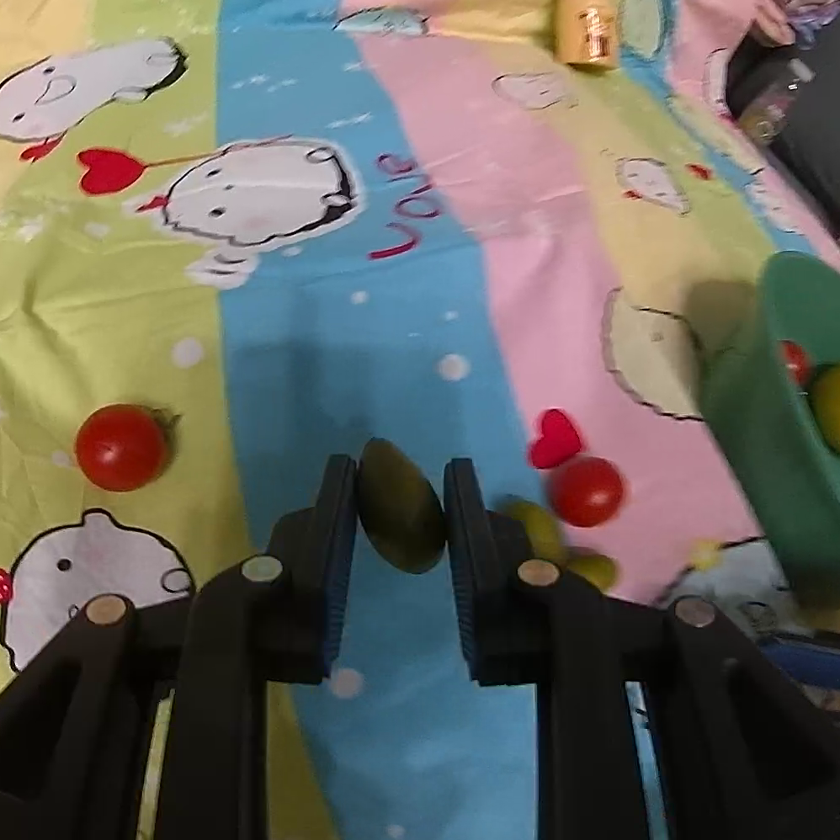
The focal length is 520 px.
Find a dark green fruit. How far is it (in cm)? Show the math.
Position in the image: (397, 501)
Edges: (366, 444), (428, 569)
Apparent size = sqrt((428 - 366)^2 + (569 - 444)^2) = 140 px
Real size ≈ 3.3 cm
Depth = focal length * real size / apparent size = 520 * 3.3 / 140 = 12.3 cm
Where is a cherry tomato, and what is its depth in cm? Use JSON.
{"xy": [800, 357], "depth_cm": 25.9}
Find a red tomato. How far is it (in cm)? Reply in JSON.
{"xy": [121, 440], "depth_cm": 15.3}
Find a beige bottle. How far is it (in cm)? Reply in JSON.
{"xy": [584, 11], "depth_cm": 44.2}
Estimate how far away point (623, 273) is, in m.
0.290
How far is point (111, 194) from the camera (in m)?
0.233
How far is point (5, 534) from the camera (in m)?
0.121
